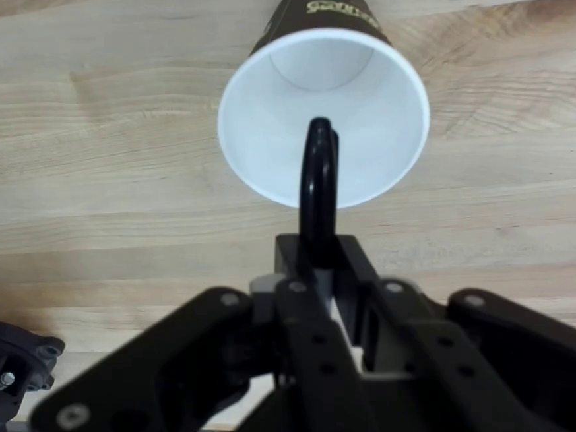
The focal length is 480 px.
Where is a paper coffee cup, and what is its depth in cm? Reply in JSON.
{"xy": [323, 70], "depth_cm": 29.0}
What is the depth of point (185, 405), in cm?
10.5
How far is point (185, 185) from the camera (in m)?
0.380
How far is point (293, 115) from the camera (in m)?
0.283
